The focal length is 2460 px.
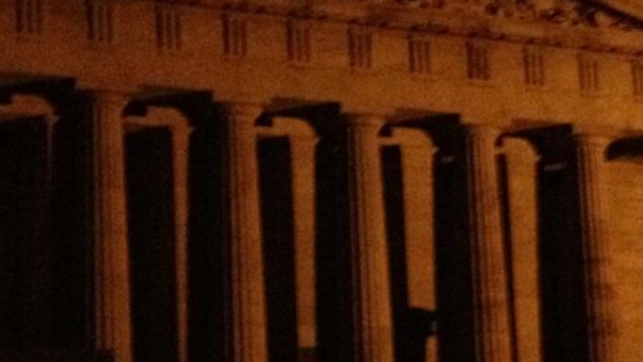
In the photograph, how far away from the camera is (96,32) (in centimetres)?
3732

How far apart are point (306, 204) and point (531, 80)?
4.30m

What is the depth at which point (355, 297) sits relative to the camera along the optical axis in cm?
3886

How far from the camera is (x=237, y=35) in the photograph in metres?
38.4

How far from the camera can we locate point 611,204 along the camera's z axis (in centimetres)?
4230

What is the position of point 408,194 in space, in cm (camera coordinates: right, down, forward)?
(145, 22, 4120)

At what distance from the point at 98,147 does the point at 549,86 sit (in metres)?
8.25

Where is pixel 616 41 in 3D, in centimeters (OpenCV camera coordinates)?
(495, -235, 4145)

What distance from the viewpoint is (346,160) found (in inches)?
1548

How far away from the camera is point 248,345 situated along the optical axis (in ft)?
123

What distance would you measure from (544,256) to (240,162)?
671 cm

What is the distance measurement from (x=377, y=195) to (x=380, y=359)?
264 cm

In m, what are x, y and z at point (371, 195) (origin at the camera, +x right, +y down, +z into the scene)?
(0.80, 0.23, 39.28)

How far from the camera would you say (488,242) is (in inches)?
1581

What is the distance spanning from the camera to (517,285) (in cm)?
4135

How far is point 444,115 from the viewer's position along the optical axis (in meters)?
40.3

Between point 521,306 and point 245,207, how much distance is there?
234 inches

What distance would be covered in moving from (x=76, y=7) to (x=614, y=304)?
34.7ft
